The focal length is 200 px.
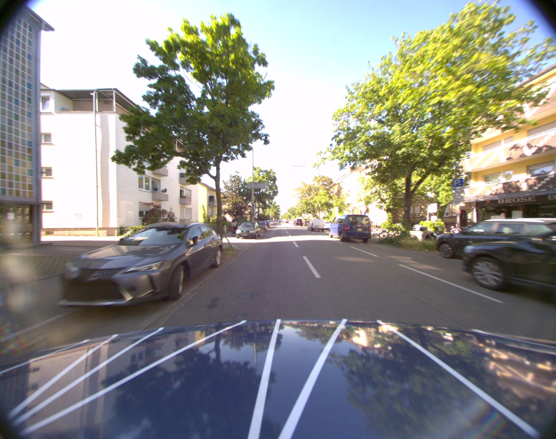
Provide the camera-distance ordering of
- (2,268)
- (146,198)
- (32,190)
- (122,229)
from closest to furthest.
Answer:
(2,268) < (32,190) < (122,229) < (146,198)

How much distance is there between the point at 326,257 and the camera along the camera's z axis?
819 cm

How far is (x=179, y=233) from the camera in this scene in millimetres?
4888

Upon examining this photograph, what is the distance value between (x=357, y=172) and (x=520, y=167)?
3148 centimetres

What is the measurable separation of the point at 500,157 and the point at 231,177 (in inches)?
1385

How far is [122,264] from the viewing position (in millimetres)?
3453

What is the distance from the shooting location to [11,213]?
1028cm

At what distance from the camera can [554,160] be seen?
13.7 meters

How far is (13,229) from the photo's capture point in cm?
948

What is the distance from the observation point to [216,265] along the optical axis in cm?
643

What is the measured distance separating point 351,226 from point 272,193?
13043 millimetres

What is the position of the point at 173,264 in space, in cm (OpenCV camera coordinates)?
(-204, 82, 378)

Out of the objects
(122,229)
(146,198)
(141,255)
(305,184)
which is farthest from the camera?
(305,184)

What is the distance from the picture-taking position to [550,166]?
46.0 ft

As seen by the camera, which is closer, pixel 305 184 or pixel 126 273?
pixel 126 273

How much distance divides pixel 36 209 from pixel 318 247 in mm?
15290

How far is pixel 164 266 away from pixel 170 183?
2422 centimetres

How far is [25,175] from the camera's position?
32.7 feet

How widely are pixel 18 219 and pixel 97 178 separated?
6848mm

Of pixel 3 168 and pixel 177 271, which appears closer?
pixel 177 271

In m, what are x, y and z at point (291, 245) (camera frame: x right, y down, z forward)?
(0.80, 1.49, 12.39)

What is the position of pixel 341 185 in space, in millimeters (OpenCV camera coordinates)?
(19431, -11165, 61138)
